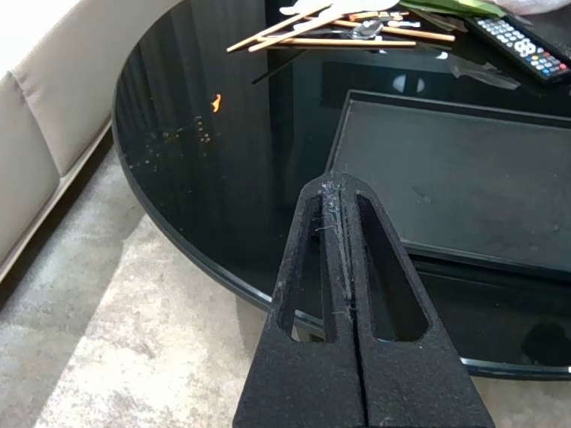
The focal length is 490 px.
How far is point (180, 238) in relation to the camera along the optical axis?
494 millimetres

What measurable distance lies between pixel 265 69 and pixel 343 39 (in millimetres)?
147

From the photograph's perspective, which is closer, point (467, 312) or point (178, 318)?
point (467, 312)

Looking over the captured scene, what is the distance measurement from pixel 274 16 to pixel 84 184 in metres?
0.64

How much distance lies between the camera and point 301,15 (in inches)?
32.44

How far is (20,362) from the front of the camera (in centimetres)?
89.1

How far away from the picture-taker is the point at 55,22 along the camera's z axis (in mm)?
918

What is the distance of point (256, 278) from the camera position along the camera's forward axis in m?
0.46

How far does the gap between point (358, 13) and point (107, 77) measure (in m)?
0.61

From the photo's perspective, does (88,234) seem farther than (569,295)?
Yes

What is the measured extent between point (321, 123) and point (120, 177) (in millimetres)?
738

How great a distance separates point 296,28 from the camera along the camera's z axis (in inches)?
31.40

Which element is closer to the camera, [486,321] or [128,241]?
[486,321]

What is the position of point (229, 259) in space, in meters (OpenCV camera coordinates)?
(-0.053, 0.044, 0.475)

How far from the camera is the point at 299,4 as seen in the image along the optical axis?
85.2cm

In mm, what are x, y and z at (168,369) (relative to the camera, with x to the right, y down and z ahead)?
(-205, 273, 867)

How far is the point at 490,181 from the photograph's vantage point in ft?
1.75

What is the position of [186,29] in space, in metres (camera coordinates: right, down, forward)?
(-0.160, -0.299, 0.805)

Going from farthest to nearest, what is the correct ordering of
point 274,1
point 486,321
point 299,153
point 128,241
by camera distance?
point 128,241, point 274,1, point 299,153, point 486,321

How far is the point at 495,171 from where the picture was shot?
0.55 metres

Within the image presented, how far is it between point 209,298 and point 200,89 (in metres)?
0.44

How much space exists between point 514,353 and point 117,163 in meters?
1.07

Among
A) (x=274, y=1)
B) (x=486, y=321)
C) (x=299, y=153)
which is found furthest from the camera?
(x=274, y=1)
